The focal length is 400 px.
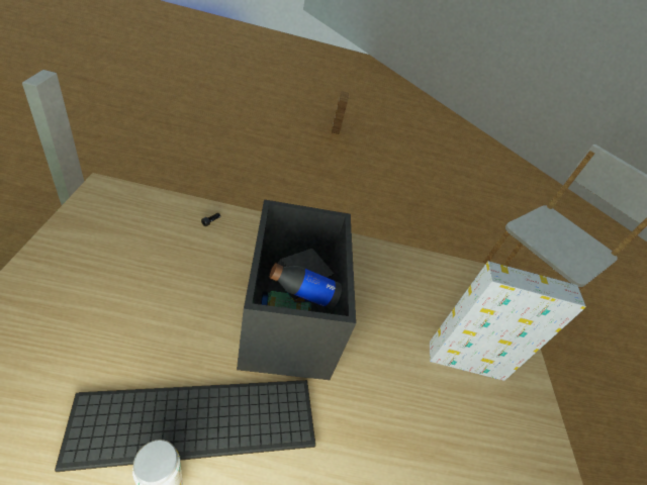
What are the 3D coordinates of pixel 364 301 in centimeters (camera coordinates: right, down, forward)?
(10.6, 15.3, 104.5)

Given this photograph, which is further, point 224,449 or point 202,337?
point 202,337

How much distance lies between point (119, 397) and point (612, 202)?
2.211 meters

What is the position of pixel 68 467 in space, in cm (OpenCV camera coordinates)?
(-41.5, 36.5, 65.8)

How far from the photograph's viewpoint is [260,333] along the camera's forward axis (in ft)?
2.456

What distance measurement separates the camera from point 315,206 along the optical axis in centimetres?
254.4

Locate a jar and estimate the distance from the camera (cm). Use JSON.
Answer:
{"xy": [158, 465], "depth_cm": 57.5}

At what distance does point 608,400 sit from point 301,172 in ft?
6.994

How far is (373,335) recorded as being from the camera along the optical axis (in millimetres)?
976

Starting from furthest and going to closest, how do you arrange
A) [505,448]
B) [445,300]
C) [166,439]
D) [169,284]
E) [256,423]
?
[445,300] > [169,284] > [505,448] > [256,423] > [166,439]

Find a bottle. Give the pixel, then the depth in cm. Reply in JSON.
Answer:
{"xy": [307, 285], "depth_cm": 76.2}

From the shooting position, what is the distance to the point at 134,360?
81.7 centimetres

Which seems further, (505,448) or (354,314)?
(505,448)

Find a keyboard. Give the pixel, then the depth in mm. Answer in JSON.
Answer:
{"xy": [186, 422], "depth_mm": 741}

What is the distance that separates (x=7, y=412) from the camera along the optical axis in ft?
2.319

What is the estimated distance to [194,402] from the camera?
76.6cm

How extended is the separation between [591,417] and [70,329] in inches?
84.37

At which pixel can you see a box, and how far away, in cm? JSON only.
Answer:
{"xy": [503, 320], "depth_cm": 81.9}

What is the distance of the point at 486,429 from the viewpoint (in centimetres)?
86.6

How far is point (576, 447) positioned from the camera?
1756 millimetres

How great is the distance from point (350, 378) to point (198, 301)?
1.275 feet
